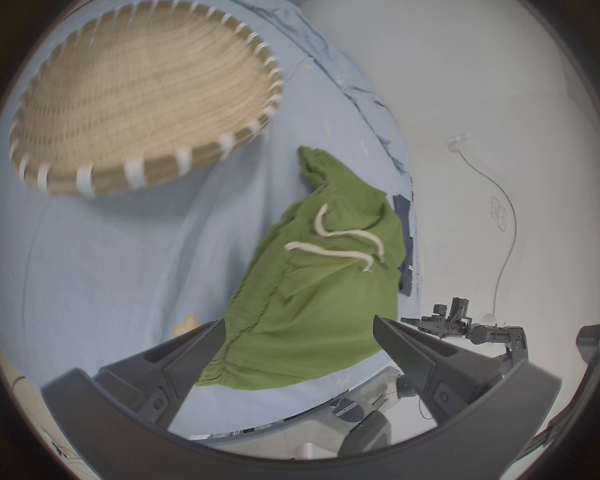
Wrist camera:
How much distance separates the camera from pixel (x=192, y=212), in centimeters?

About 13.9 centimeters from the camera.

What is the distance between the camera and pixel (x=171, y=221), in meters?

Roughly 0.124 meters.

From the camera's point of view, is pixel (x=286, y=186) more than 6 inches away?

Yes.

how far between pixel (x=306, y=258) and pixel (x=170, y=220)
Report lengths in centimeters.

About 14.5 centimeters.

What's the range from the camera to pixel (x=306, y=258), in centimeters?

I'd say 18.7 centimeters.

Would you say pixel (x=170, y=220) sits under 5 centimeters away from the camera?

No.

